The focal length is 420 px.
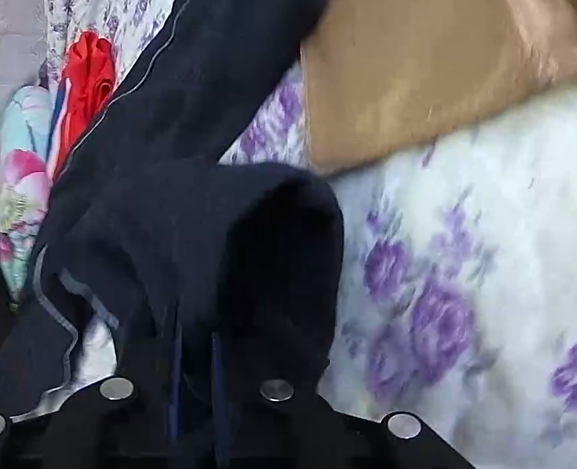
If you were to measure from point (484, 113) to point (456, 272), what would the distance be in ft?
0.13

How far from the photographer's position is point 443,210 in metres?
0.10

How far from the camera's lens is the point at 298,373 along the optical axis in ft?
0.29

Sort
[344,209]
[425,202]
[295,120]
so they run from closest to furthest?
[425,202]
[344,209]
[295,120]

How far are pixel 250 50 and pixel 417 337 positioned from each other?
127 millimetres

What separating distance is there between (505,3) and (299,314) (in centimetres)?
10.5

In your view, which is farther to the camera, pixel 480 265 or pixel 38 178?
pixel 38 178

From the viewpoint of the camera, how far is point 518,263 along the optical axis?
0.09 metres

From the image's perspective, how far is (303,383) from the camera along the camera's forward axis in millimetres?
86

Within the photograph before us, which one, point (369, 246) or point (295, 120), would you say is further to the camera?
point (295, 120)

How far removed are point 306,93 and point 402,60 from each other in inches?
1.70

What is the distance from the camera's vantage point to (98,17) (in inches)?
23.12

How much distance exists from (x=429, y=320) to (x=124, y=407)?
0.249 ft

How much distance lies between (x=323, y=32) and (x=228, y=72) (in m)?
0.05

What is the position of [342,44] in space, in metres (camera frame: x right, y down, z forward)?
(0.021, -0.065, 0.134)

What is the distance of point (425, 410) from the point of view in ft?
0.33

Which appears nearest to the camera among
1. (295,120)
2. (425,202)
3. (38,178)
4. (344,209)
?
(425,202)

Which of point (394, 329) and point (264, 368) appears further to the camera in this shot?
point (394, 329)

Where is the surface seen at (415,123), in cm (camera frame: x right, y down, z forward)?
(3.7, -3.0, 11.1)

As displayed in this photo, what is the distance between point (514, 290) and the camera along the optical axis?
0.284 ft

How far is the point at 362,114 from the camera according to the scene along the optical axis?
4.97 inches

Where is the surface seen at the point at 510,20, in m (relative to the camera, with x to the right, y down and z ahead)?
(0.060, -0.051, 0.085)

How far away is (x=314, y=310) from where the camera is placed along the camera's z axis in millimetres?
124
